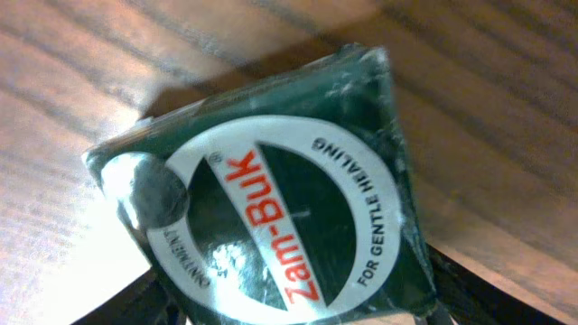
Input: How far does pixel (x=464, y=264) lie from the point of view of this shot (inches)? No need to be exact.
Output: 4 in
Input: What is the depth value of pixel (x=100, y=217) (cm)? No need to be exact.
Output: 9 cm
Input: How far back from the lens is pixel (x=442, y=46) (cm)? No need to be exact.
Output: 7 cm
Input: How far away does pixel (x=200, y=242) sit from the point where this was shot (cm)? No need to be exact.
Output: 6 cm
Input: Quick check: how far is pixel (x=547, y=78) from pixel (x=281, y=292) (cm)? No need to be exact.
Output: 9 cm
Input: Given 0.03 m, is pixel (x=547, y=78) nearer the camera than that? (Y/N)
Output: N
